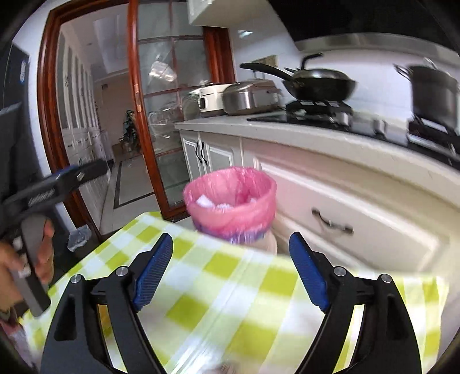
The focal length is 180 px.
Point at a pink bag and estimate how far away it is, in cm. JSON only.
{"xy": [243, 223], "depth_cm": 37.4}
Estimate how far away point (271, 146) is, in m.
0.488
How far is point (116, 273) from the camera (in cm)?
6.7
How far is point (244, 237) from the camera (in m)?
0.378
